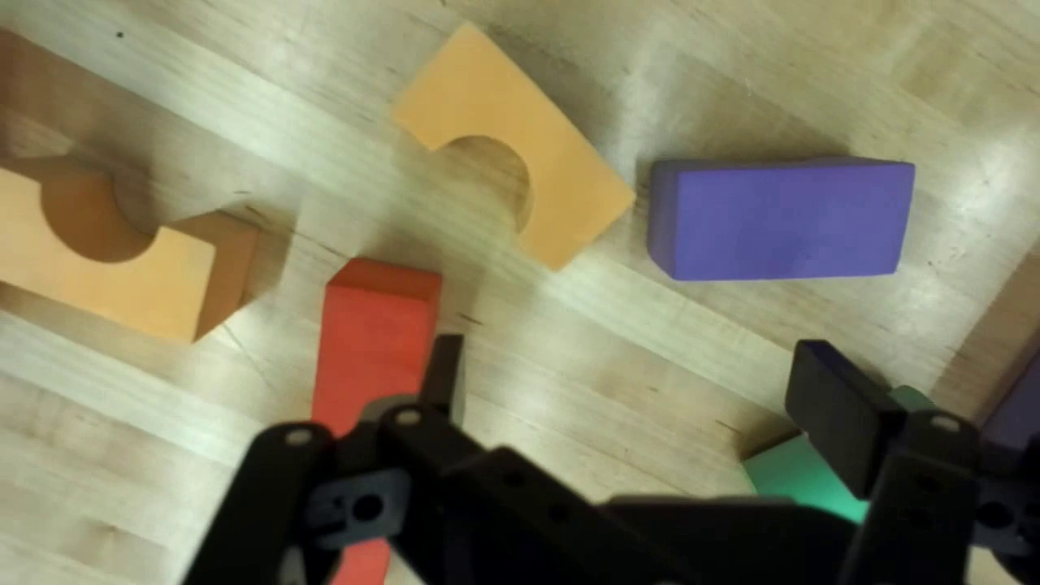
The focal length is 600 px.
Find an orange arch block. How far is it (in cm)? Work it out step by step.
Position in the image: (545, 139)
Edge pixels: (427, 64), (598, 235)
Size in the image = sqrt((598 - 427)^2 + (235 - 64)^2) = 242 px
Actual size ≈ 7.4 cm
Depth = focal length * actual size / size in the image = 600 * 7.4 / 242 = 18.3 cm
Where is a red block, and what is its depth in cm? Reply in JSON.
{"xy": [373, 348], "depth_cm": 20.4}
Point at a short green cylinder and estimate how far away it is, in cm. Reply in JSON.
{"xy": [803, 474], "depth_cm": 22.9}
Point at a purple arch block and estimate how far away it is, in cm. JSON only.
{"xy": [789, 218], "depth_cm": 19.2}
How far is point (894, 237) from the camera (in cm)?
19.5
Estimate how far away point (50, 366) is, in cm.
24.7
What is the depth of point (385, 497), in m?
0.11
